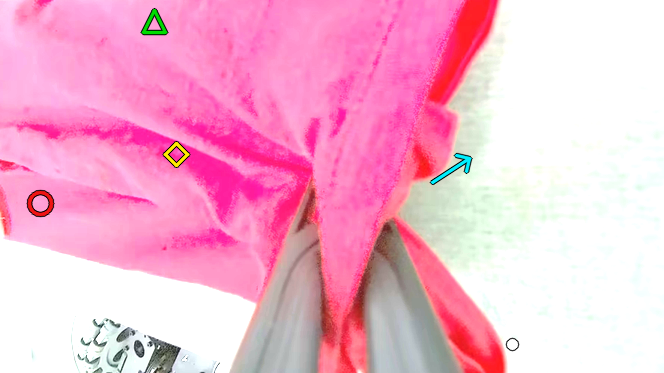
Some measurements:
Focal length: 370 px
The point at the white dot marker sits 0.111 meters from the camera.
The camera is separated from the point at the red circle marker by 0.217 meters.
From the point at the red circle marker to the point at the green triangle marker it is 0.153 meters.
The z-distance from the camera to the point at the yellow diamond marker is 0.150 meters.
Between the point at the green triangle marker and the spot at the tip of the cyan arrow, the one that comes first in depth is the spot at the tip of the cyan arrow.
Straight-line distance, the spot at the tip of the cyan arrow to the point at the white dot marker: 0.057 meters.
